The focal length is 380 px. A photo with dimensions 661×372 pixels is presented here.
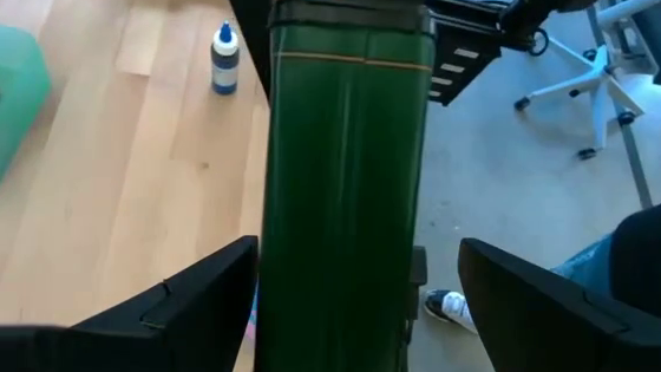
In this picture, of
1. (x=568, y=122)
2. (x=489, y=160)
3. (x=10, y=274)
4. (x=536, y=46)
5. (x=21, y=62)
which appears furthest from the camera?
(x=568, y=122)

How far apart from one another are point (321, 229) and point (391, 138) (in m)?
0.03

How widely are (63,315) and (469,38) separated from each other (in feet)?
2.38

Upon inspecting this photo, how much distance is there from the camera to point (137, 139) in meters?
0.47

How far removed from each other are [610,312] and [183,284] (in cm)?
7.7

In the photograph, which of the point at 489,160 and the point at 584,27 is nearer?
the point at 489,160

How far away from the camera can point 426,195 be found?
60.82 inches

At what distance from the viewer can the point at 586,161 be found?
183.7 centimetres

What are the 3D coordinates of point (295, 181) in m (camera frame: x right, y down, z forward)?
(-0.007, -0.001, 0.082)

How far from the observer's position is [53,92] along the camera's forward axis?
1.524ft

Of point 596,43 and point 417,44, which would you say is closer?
point 417,44

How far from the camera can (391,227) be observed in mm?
85

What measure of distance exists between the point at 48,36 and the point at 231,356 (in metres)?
0.58

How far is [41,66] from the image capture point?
0.44 metres

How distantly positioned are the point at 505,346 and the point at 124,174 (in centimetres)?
47.2

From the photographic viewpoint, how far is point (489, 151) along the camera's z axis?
170.5cm

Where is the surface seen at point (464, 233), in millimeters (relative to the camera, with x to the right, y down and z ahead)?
(532, 188, 1527)

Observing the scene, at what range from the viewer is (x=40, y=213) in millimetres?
415

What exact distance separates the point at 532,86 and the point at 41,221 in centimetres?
208.4

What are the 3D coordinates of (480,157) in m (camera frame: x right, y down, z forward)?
(0.658, -0.124, 1.683)

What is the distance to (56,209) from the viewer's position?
1.381ft

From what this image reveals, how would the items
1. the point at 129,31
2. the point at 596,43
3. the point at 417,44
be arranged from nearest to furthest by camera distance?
the point at 417,44
the point at 129,31
the point at 596,43
